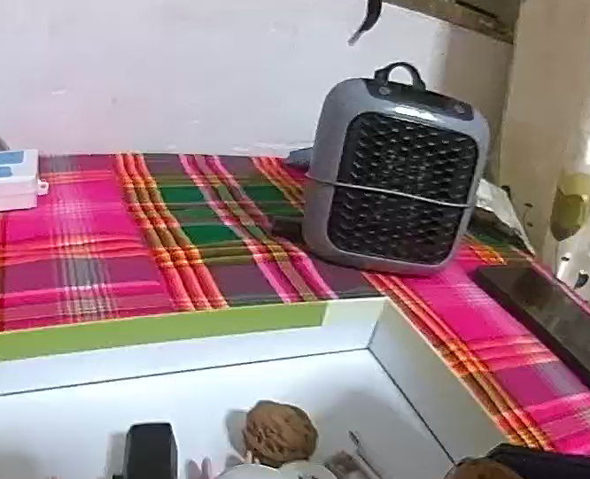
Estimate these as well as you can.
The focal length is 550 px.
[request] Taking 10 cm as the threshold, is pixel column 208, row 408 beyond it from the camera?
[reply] yes
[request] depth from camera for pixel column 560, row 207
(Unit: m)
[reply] 0.504 m
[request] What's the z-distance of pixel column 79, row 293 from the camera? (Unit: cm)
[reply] 30.3 cm
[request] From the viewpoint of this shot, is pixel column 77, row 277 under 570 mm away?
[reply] yes
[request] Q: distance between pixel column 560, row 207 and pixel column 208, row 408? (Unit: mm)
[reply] 421 mm
